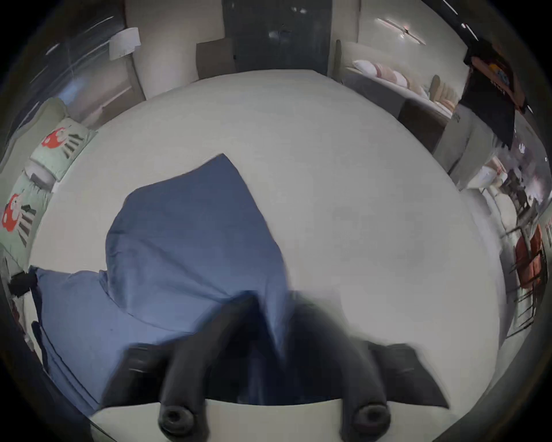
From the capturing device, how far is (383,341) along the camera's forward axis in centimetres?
9.3

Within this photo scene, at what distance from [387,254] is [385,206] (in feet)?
0.197

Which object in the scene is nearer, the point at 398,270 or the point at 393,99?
the point at 398,270

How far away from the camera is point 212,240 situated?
128 millimetres

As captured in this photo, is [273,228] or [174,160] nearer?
[273,228]

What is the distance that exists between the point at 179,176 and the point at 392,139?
0.376 m

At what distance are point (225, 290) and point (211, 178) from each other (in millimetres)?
116

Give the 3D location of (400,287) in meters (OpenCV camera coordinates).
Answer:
(0.117, 0.061, 0.116)

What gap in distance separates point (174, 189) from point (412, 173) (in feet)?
1.106

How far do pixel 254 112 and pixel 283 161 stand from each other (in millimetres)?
175

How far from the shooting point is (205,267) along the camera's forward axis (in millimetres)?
118

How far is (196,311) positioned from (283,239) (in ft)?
0.304

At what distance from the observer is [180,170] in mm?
190

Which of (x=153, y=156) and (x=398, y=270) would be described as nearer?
(x=398, y=270)

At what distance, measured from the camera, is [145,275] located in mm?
110

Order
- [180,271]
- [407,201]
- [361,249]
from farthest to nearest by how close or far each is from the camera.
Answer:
[407,201] → [361,249] → [180,271]

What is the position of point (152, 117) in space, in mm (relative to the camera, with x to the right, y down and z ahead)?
(-388, -327, 346)

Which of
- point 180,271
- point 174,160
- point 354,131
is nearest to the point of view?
point 180,271

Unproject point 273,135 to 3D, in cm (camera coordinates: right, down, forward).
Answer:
(-0.4, -13.0, 22.7)

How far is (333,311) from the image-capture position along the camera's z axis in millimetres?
110

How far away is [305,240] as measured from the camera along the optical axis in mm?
141

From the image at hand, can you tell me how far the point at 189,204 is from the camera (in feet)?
0.479

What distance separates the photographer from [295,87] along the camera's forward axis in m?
0.401
